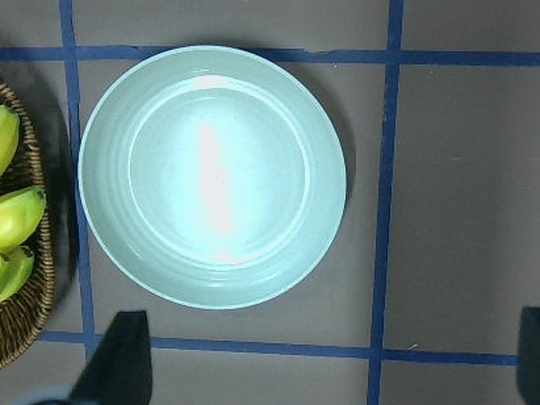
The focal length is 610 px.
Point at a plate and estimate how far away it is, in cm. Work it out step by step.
Location: (213, 178)
Edge pixels: (79, 177), (344, 177)
Apparent span = 344 - 79 = 265 px
Real span: about 19.5 cm
Distance from the camera = focal length * real span / apparent span = 610 * 19.5 / 265 = 44.9 cm
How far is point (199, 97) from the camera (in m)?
0.450
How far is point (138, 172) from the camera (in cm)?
46.7
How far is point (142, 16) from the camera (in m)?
0.448
